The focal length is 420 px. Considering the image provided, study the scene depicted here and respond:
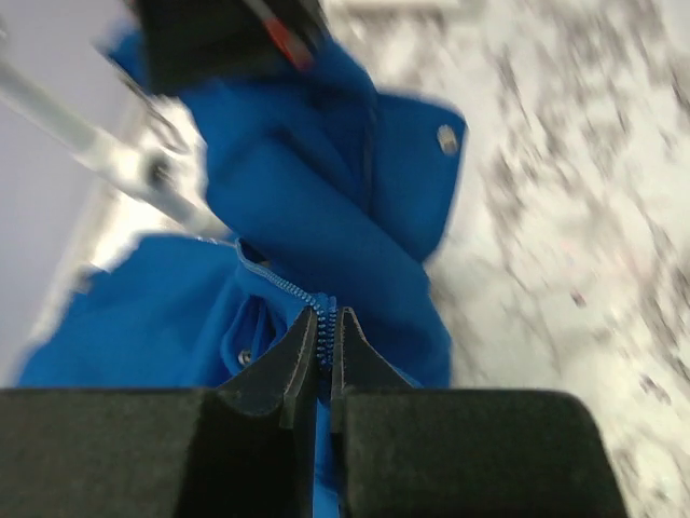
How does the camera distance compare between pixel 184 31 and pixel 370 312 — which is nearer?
pixel 184 31

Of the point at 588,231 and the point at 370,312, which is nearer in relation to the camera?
the point at 370,312

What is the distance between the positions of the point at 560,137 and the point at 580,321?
0.619 feet

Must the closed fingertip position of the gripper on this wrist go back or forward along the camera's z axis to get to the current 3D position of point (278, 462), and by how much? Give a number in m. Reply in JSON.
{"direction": "back", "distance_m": 0.089}

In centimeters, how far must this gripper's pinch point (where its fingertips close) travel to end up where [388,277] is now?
9.7

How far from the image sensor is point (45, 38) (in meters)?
0.52

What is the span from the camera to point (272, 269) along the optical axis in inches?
9.10

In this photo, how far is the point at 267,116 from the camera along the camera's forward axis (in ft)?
0.69

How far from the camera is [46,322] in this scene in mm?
527

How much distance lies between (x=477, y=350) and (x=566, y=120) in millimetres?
254

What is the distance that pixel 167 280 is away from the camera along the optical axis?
1.097 ft

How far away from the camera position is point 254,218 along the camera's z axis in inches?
8.47

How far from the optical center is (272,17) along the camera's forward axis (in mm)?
149

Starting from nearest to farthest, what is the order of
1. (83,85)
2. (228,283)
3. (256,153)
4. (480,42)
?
(256,153), (228,283), (480,42), (83,85)

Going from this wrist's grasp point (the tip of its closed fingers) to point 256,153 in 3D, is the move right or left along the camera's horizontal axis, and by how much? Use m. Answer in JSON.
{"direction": "left", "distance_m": 0.039}

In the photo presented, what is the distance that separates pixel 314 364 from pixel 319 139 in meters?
0.15

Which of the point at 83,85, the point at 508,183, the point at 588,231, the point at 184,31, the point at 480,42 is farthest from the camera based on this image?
the point at 83,85

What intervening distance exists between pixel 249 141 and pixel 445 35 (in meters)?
0.41

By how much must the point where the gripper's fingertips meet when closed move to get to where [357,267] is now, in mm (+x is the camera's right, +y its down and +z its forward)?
(12, -17, 83)

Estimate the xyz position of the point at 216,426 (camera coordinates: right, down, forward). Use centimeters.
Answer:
(-1.3, 1.6, 4.2)

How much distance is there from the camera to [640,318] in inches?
13.37

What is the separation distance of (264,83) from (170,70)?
0.04 meters

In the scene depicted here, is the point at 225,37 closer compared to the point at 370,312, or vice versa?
the point at 225,37

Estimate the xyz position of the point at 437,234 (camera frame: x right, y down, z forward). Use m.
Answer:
(0.062, -0.020, 0.294)

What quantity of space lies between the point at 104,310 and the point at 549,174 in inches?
16.37

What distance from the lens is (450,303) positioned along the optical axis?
387 millimetres

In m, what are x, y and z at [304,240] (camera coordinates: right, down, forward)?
(-0.023, -0.013, 0.221)
